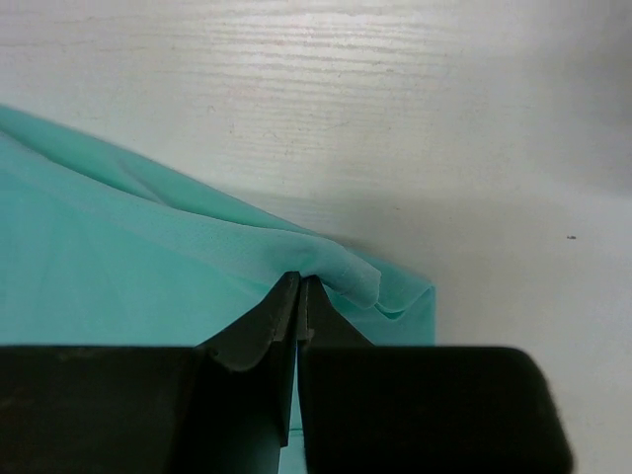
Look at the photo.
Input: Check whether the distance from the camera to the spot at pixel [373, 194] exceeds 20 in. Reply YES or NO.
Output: NO
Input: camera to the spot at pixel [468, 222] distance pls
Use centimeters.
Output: 19.4 cm.
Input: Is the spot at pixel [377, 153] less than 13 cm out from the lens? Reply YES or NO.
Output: NO
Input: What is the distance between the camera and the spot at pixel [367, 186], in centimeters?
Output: Somewhere near 19.5 cm.
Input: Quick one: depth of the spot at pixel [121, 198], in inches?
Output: It's roughly 8.1 in from the lens.
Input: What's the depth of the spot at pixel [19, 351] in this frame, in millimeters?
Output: Around 35 mm.
